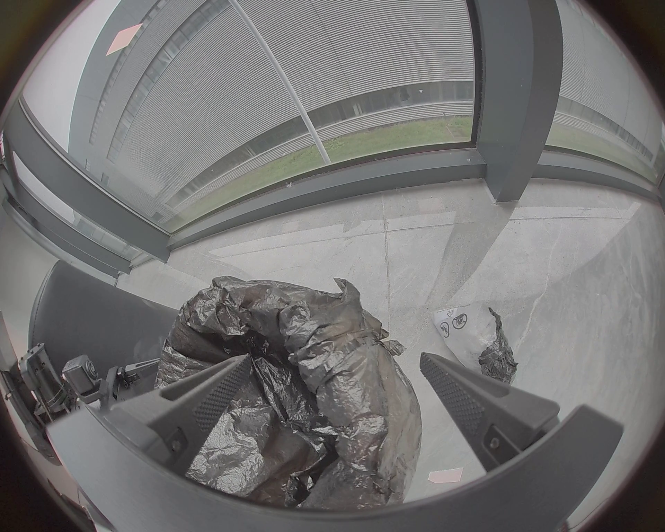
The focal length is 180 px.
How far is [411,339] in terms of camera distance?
0.902 feet

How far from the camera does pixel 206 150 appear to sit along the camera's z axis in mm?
401

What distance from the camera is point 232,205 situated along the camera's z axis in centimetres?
60.3

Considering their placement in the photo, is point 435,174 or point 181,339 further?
point 435,174

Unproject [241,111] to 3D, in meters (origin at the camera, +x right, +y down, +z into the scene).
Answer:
(-0.215, -0.366, 0.313)

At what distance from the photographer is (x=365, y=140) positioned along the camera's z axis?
383 mm

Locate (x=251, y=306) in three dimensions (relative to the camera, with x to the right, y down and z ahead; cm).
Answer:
(-5.7, 2.8, 12.0)

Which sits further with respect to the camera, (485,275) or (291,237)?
(291,237)

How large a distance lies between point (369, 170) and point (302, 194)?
0.608 ft

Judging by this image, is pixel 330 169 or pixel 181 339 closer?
pixel 181 339

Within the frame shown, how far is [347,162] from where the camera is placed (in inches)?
17.31

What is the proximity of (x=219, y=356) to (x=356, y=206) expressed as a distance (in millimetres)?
411

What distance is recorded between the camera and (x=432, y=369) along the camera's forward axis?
79mm

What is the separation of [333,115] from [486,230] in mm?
411

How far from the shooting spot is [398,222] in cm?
37.3

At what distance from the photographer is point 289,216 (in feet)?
1.69

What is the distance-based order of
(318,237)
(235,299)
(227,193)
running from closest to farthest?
(235,299) < (318,237) < (227,193)

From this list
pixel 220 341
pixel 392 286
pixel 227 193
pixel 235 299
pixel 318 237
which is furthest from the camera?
pixel 227 193

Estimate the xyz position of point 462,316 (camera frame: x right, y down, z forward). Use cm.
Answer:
(17.7, 6.8, 20.8)

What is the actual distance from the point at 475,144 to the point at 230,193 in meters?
0.76

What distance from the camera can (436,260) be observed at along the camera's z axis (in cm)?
31.2

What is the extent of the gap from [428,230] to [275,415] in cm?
40.5

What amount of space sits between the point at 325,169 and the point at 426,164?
0.27m
